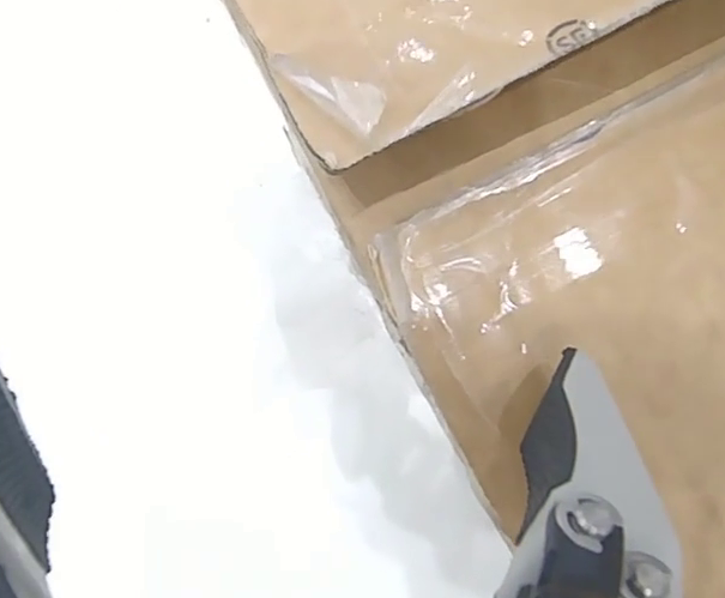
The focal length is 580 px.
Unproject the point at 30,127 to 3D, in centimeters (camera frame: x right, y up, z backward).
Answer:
(-22.0, 11.6, -35.6)

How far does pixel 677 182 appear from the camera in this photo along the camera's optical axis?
0.14 m

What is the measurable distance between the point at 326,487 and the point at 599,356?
196 mm

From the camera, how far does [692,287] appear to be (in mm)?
131

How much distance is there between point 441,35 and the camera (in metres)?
0.14

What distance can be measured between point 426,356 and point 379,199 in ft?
0.14

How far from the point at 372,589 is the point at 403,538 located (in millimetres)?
30

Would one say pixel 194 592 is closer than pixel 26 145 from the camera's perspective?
Yes

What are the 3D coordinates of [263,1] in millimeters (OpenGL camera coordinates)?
(-27, 82, -158)

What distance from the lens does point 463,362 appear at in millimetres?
133

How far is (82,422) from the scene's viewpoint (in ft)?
1.03

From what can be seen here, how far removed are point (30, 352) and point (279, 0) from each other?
0.27 meters

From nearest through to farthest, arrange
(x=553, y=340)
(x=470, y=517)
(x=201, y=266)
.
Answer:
1. (x=553, y=340)
2. (x=470, y=517)
3. (x=201, y=266)

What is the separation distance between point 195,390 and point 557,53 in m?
0.25

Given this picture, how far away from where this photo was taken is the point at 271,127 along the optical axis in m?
0.33

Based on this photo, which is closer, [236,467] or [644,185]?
[644,185]

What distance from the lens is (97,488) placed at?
307 millimetres

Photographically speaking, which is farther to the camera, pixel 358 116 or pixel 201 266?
pixel 201 266

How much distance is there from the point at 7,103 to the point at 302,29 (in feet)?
1.03

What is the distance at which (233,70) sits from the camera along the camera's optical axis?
34.4cm

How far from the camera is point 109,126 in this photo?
0.35 meters

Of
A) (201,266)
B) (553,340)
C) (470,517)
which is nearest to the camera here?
(553,340)

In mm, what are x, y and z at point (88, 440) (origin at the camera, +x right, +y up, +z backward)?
(-160, -83, -312)
